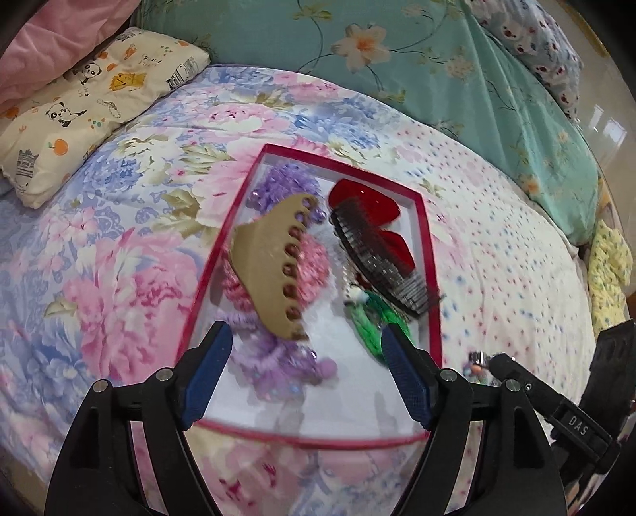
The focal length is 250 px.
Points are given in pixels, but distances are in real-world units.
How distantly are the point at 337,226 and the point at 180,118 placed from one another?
1.024 ft

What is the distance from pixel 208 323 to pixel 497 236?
1.608 feet

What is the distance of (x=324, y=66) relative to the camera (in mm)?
362

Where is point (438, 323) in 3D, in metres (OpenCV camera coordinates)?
(0.127, 0.060, 0.207)

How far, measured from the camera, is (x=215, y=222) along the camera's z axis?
0.755ft

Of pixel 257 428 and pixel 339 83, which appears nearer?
pixel 257 428

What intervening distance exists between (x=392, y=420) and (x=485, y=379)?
0.15m

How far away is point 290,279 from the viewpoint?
6.59 inches

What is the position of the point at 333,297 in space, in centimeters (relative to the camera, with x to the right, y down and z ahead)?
(2.4, 3.3, 22.2)

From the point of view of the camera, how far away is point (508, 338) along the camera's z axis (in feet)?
0.81

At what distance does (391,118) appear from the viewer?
39.2 centimetres

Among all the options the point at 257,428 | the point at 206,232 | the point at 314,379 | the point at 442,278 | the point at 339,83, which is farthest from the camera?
the point at 339,83

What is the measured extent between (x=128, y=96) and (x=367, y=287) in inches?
18.65

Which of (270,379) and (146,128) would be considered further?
(146,128)

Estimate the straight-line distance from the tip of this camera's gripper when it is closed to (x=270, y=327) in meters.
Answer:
0.04

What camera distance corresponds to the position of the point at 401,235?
0.28m

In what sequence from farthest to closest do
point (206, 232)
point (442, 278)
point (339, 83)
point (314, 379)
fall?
1. point (339, 83)
2. point (442, 278)
3. point (206, 232)
4. point (314, 379)

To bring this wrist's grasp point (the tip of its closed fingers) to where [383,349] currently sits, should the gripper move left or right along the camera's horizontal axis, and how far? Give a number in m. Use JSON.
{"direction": "right", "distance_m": 0.038}

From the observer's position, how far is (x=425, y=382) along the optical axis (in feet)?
0.23

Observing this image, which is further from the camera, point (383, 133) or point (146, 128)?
point (383, 133)

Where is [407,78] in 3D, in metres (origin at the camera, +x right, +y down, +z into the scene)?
(0.195, -0.354, 0.349)

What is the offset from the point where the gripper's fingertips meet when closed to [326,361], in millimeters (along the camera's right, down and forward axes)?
(15, 40, 41)

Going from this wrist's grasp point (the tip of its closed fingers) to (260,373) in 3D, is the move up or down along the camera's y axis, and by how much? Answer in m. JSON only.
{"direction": "down", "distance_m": 0.043}

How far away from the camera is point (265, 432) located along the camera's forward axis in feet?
0.49

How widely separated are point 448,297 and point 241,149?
32.4 cm

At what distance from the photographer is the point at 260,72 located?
14.33 inches

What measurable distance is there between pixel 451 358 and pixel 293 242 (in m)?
0.21
